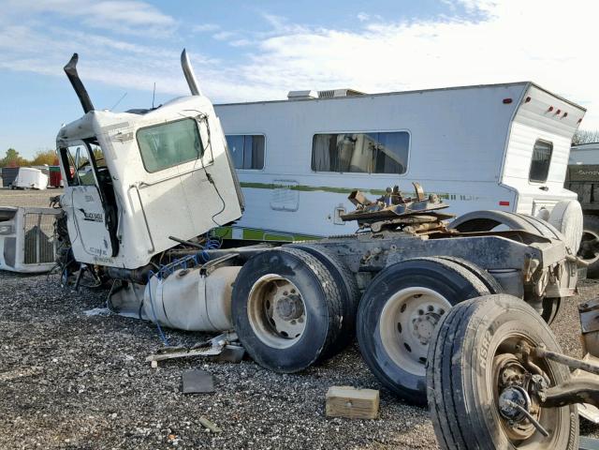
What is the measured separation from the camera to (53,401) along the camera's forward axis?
4.11m

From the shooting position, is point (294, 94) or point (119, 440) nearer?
point (119, 440)

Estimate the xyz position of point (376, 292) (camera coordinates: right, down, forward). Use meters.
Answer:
(0.57, 0.49, 4.09)

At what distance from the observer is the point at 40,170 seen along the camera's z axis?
132ft

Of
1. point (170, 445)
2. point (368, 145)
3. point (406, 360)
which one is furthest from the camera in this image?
point (368, 145)

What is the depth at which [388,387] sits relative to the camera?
3963mm

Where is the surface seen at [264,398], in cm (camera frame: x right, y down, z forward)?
(-26, 128, 413)

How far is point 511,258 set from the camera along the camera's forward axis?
411 cm

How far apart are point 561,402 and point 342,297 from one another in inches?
80.4

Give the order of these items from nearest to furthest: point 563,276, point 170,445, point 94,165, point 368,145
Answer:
point 170,445
point 563,276
point 94,165
point 368,145

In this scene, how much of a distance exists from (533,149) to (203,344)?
5511mm

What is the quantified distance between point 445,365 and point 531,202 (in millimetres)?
5567

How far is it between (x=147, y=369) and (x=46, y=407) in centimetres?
96

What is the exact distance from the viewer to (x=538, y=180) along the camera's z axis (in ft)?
27.3

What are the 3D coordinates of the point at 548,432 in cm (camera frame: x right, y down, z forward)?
(129, 107, 289)

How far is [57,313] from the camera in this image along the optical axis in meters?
6.75

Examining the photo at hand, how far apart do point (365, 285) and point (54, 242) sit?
563cm

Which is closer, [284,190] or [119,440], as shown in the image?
[119,440]

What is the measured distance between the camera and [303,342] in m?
4.50

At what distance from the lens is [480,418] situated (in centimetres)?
255

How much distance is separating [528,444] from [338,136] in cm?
630

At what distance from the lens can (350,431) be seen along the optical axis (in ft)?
11.7

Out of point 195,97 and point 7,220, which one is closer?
point 195,97
